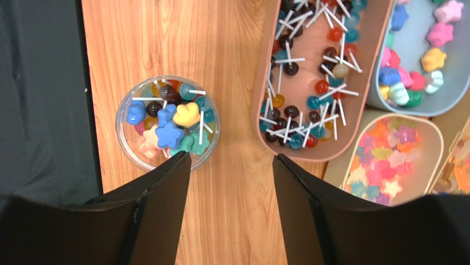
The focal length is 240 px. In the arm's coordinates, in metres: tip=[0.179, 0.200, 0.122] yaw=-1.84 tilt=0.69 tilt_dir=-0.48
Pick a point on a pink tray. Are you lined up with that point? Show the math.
Pink tray: pixel (364, 33)
Going straight down, the gripper lands at: (220, 136)
Error right in the image ≈ 0.146 m
Error up in the image ≈ 0.092 m
Image right, in the arm's axes = (cos(yaw), sin(yaw)) = (cos(-1.84), sin(-1.84)) = (-0.266, -0.964)
Image up, in the arm's axes = (-sin(yaw), cos(yaw)) = (0.964, -0.266)
Move = error right · image right + error up · image up = 0.146 · (-0.266, -0.964) + 0.092 · (0.964, -0.266) = (0.050, -0.165) m
Goal = tip + move = (0.179, 0.200) + (0.050, -0.165) = (0.229, 0.035) m
Length of the move = √(0.050² + (-0.165)²) = 0.172 m
Lined up (within 0.02 m)? 0.172 ≥ 0.02, so no
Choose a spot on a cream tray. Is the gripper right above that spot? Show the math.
Cream tray: pixel (433, 152)
Going straight down, the gripper lands at: (220, 136)
Error right in the image ≈ 0.231 m
Error up in the image ≈ -0.030 m
Image right, in the arm's axes = (cos(yaw), sin(yaw)) = (cos(-1.84), sin(-1.84)) = (-0.266, -0.964)
Image up, in the arm's axes = (-sin(yaw), cos(yaw)) = (0.964, -0.266)
Move = error right · image right + error up · image up = 0.231 · (-0.266, -0.964) + (-0.030) · (0.964, -0.266) = (-0.090, -0.215) m
Goal = tip + move = (0.179, 0.200) + (-0.090, -0.215) = (0.089, -0.015) m
Length of the move = √((-0.090)² + (-0.215)²) = 0.233 m
Lined up (within 0.02 m)? 0.233 ≥ 0.02, so no
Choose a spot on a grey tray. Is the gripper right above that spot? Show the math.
Grey tray: pixel (419, 16)
Going straight down, the gripper lands at: (220, 136)
Error right in the image ≈ 0.218 m
Error up in the image ≈ 0.112 m
Image right, in the arm's axes = (cos(yaw), sin(yaw)) = (cos(-1.84), sin(-1.84)) = (-0.266, -0.964)
Image up, in the arm's axes = (-sin(yaw), cos(yaw)) = (0.964, -0.266)
Move = error right · image right + error up · image up = 0.218 · (-0.266, -0.964) + 0.112 · (0.964, -0.266) = (0.050, -0.240) m
Goal = tip + move = (0.179, 0.200) + (0.050, -0.240) = (0.229, -0.040) m
Length of the move = √(0.050² + (-0.240)²) = 0.245 m
Lined up (within 0.02 m)? 0.245 ≥ 0.02, so no
